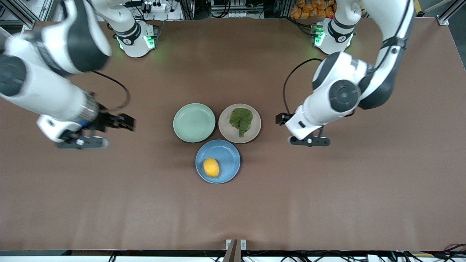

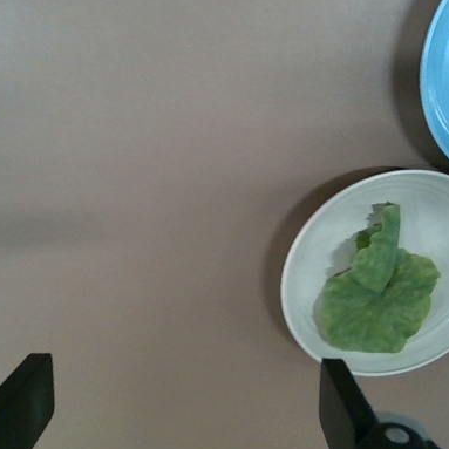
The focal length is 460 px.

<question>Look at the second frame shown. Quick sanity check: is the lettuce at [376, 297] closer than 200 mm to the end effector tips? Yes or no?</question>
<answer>no</answer>
